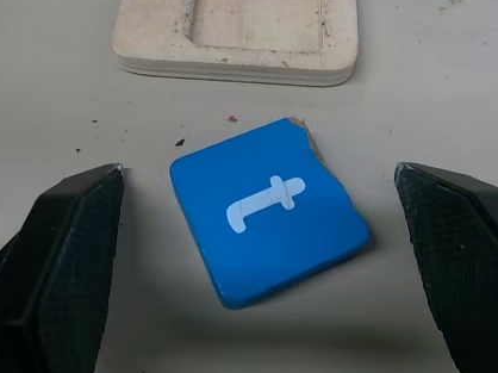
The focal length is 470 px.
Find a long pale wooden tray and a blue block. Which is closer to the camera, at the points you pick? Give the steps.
Long pale wooden tray: pixel (192, 22), depth ≈ 12.3 cm
Blue block: pixel (274, 219), depth ≈ 9.3 cm
Depths: 9.3 < 12.3
Closer: blue block
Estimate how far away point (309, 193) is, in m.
0.096
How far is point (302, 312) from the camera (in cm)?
8.7
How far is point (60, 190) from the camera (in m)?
0.082
